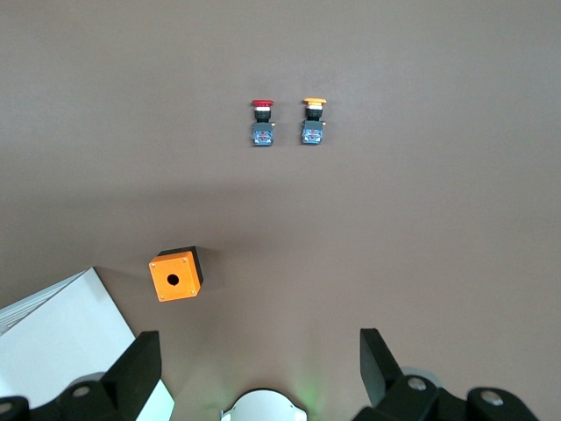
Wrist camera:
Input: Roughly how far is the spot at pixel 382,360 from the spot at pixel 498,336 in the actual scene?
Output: 0.755 m
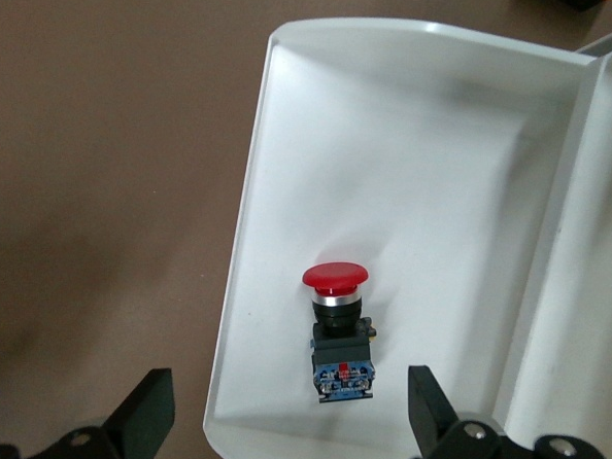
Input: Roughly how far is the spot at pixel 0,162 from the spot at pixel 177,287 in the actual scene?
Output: 0.209 m
